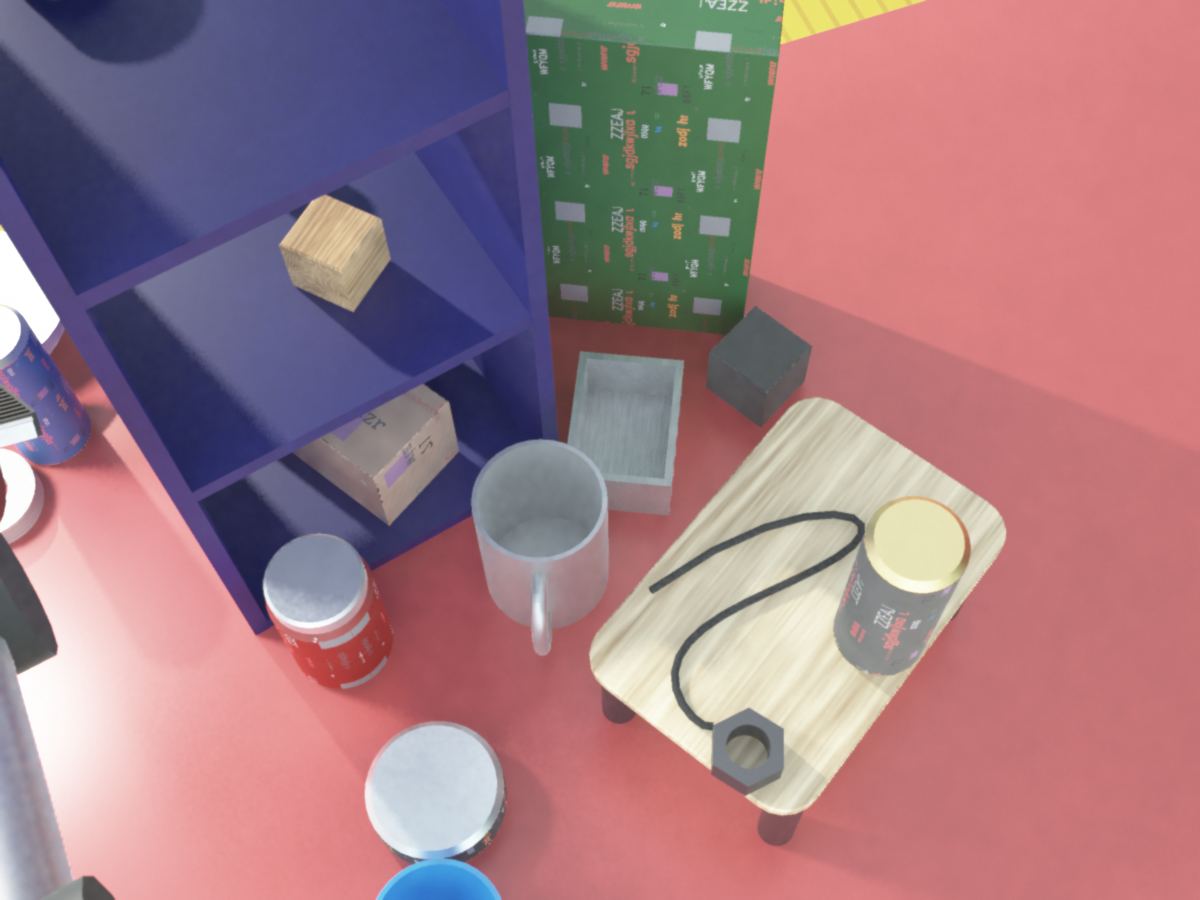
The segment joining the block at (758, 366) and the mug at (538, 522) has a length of 0.185 m.
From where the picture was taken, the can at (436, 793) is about 0.897 m away.
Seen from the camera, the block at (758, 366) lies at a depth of 1.015 m.
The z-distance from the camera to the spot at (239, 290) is 0.866 m.
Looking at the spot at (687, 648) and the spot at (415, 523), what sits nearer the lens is the spot at (687, 648).
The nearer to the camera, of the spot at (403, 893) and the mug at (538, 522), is the spot at (403, 893).
